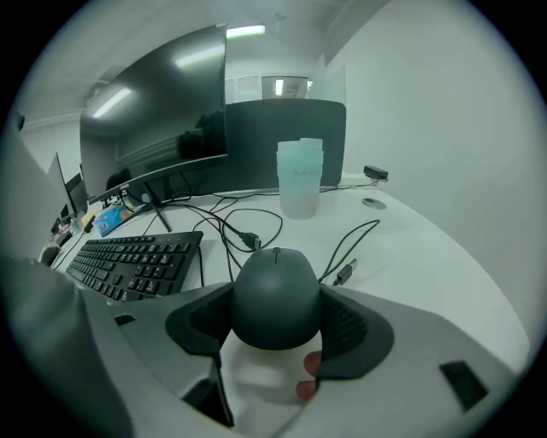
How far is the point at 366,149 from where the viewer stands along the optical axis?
1313 mm

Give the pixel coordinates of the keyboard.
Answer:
(138, 261)

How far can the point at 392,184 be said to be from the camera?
3.368 ft

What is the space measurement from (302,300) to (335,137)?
371 mm

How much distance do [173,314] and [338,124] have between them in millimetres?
431

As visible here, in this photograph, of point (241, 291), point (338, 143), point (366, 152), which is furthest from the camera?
point (366, 152)

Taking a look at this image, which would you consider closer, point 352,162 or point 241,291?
point 241,291

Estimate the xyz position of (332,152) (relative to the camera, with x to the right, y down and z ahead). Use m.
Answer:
(0.156, -0.182, 0.315)

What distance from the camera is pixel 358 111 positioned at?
4.091 ft

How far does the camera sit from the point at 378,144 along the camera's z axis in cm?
110.5

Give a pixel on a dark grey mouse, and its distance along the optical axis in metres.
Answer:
[275,295], 0.073 metres

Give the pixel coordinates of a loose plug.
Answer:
(346, 275)

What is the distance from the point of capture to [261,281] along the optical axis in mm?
78

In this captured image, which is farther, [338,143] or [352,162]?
[352,162]

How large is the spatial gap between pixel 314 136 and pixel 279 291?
13.98 inches

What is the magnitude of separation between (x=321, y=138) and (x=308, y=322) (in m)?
0.37

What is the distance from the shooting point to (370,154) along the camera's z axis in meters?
1.26

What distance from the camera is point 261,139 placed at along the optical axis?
0.33 meters

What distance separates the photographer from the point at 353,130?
144.1cm

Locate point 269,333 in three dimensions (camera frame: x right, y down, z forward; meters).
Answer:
(-0.004, 0.075, 0.069)
